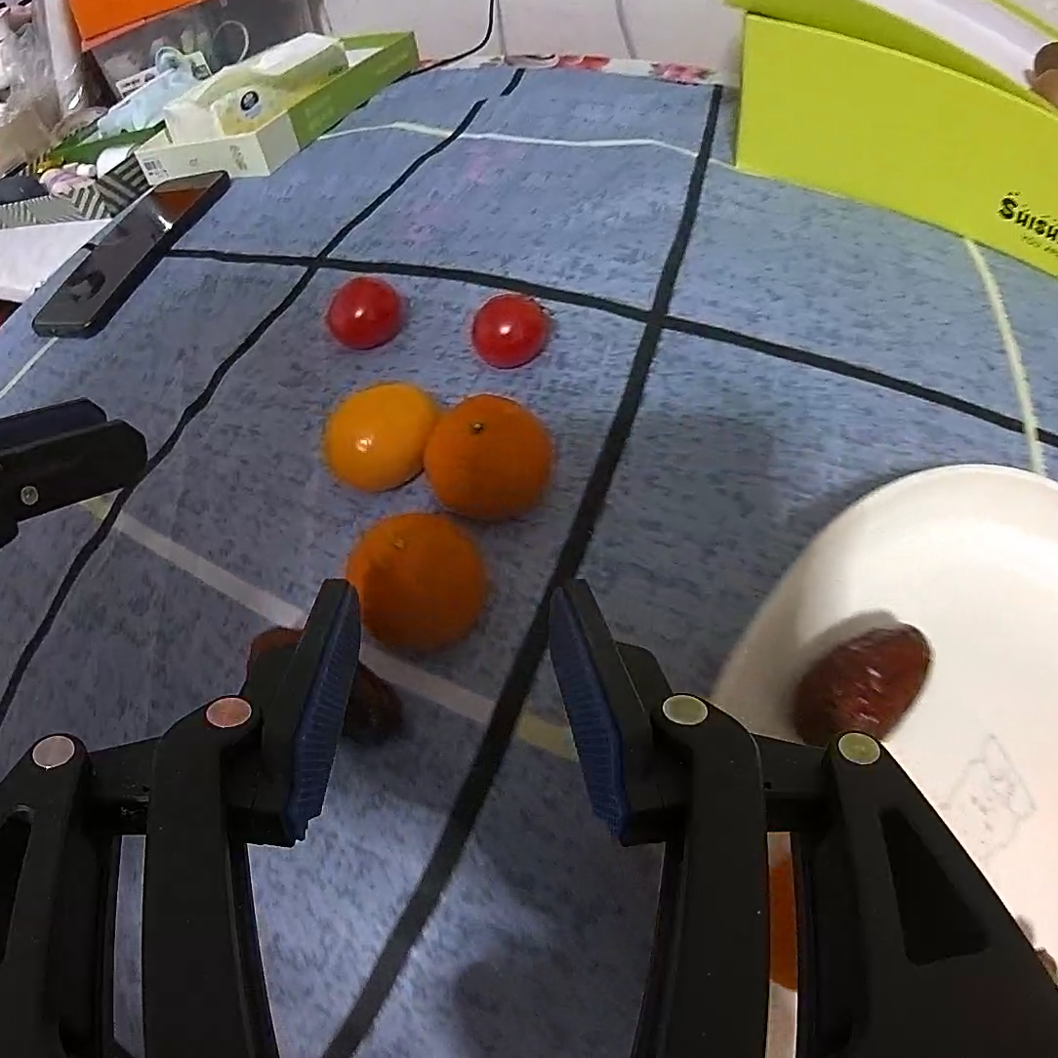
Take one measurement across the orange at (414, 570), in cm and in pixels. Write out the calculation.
Actual size ≈ 3.6 cm
Edges: (392, 515), (447, 648)
Apparent size = √((447 − 392)² + (648 − 515)²) = 144 px
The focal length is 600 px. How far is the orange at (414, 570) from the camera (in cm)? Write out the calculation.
Depth = focal length × actual size ÷ apparent size = 600 × 3.6 ÷ 144 = 15.0 cm
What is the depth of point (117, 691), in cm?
15.9
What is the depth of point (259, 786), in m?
0.07
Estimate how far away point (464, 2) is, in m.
0.53
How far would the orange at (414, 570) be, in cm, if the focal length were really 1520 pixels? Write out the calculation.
Depth = focal length × actual size ÷ apparent size = 1520 × 3.6 ÷ 144 = 38.0 cm
